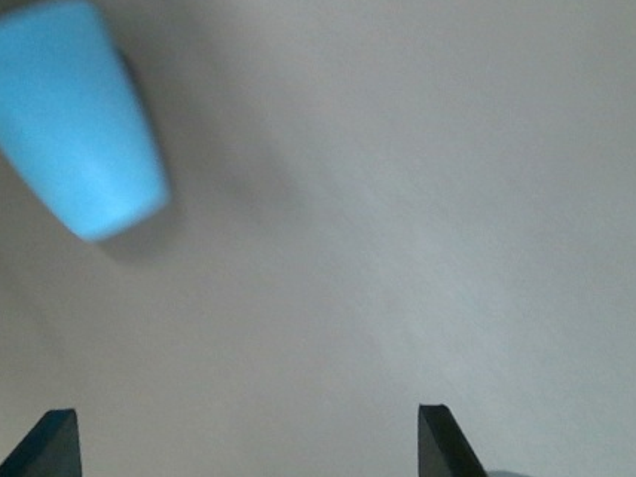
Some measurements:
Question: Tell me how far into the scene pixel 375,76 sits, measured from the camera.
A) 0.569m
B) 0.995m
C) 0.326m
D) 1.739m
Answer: C)

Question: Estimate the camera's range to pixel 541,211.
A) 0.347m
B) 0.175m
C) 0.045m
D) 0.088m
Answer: A)

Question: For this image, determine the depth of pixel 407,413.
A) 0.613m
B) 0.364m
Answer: B)

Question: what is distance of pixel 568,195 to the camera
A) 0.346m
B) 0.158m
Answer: A)

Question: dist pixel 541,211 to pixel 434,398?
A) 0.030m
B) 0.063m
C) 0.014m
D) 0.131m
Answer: D)

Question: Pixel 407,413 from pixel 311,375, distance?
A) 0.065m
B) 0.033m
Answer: A)

